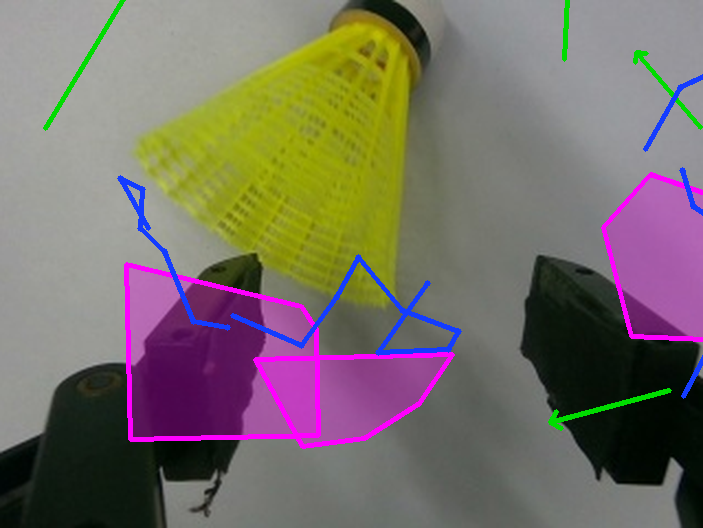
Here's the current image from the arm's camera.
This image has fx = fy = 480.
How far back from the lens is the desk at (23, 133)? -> 13.4 centimeters
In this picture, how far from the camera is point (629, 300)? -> 7.8 centimeters
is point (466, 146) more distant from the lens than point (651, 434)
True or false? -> true
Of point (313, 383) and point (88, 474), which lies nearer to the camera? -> point (88, 474)
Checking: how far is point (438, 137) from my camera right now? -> 13.8 centimeters
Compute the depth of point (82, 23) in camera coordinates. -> 13.3 centimeters
